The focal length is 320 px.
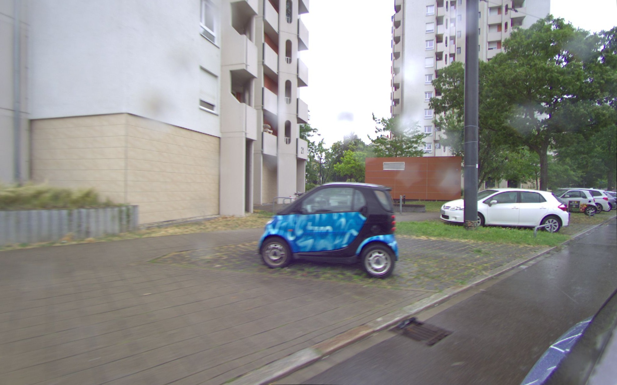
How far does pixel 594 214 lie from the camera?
18762 millimetres

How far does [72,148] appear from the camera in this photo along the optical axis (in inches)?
373

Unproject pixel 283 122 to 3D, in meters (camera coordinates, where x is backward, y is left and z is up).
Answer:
(-21.30, 1.37, 4.25)

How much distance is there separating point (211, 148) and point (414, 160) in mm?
18347

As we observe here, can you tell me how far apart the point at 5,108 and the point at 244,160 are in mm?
8070

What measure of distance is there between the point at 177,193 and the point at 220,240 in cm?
391

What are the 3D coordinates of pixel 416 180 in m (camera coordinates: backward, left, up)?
(-25.89, -9.10, 0.65)

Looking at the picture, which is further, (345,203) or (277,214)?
(345,203)

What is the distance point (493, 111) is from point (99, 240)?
57.7ft

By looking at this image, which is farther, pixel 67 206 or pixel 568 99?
pixel 568 99

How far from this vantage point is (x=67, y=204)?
298 inches

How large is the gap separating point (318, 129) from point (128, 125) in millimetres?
27423

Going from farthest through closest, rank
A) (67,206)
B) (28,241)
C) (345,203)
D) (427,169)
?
(427,169) → (67,206) → (28,241) → (345,203)

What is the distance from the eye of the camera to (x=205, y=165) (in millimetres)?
12242

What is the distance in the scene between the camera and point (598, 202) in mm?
19104

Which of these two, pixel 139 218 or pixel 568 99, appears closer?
pixel 139 218

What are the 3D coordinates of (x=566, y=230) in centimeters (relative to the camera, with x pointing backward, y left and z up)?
(-1169, -961, -148)

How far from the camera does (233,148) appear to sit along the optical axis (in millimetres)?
12877

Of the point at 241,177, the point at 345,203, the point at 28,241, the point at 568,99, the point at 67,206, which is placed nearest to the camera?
the point at 345,203

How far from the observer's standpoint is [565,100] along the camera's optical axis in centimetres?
1398

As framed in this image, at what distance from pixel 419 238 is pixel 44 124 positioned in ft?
38.4

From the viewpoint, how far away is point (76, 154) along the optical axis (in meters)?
9.44

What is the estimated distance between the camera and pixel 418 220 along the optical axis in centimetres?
1245
